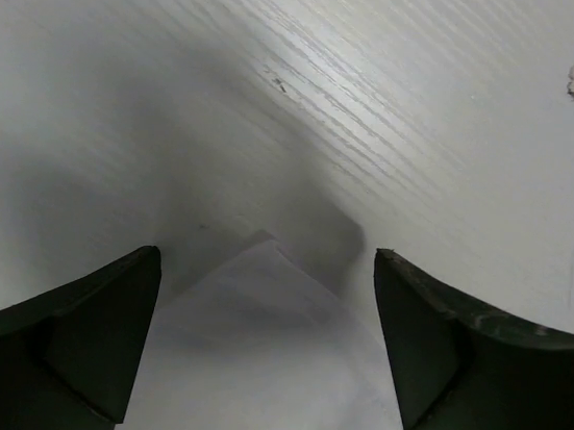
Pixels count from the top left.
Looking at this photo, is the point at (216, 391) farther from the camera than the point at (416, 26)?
Yes
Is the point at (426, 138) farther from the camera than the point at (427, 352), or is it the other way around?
The point at (426, 138)
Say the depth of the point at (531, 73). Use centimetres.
14.8 cm
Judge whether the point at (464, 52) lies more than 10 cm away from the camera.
Yes
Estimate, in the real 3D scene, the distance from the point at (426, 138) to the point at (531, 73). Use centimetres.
4.4 cm
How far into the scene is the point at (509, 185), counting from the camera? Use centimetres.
16.3 cm
